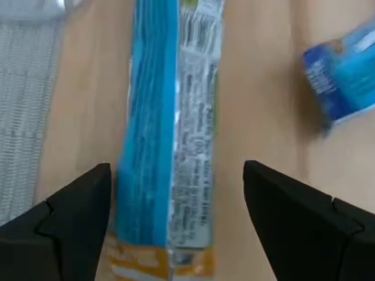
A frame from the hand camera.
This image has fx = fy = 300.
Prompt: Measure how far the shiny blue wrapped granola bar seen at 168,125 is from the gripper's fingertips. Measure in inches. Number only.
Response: 0.8

